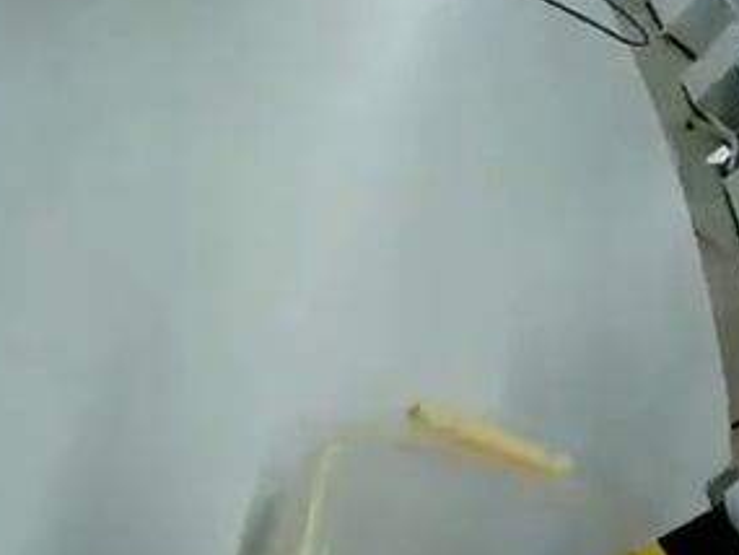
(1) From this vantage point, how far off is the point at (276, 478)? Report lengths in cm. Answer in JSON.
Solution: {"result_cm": 20.1}
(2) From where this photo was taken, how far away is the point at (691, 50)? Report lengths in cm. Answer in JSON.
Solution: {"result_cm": 391.4}
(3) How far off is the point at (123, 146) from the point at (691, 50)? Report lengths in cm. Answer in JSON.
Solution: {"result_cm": 507.4}
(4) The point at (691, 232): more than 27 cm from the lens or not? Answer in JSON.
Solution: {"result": true}
